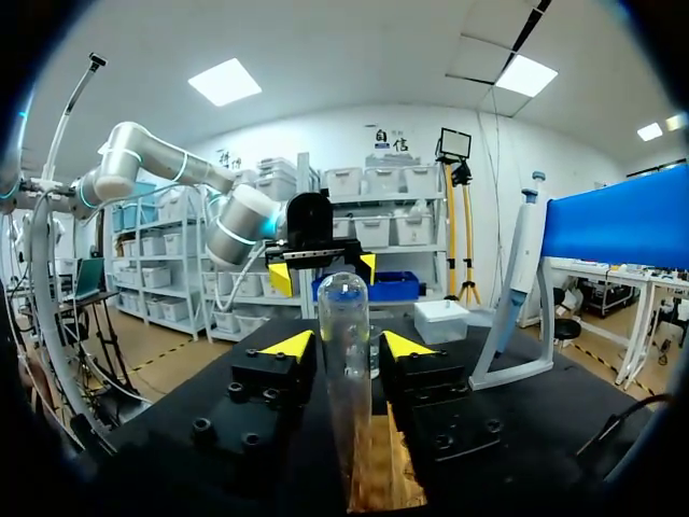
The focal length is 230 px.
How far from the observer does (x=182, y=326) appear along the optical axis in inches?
80.17

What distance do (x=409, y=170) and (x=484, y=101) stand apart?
158.9cm

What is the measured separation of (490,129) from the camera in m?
2.11

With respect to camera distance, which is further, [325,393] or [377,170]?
[377,170]

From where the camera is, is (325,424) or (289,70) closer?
(325,424)

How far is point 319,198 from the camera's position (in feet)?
1.05

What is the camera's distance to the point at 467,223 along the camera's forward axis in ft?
5.94

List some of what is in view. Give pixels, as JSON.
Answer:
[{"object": "clear test tube", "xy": [348, 311]}]

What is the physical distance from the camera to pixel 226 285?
1987 mm

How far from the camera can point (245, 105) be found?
2013 mm

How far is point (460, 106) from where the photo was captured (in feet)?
6.92

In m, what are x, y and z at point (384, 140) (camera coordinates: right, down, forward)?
(0.393, -1.215, 2.267)

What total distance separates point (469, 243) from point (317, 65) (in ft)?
7.01

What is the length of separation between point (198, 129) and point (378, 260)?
292.5 centimetres

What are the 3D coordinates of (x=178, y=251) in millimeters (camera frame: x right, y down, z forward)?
(-1893, 1, 2002)

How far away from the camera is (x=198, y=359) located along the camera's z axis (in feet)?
5.20

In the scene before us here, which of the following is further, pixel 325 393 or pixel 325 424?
pixel 325 393

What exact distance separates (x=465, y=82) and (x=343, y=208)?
192.4 cm
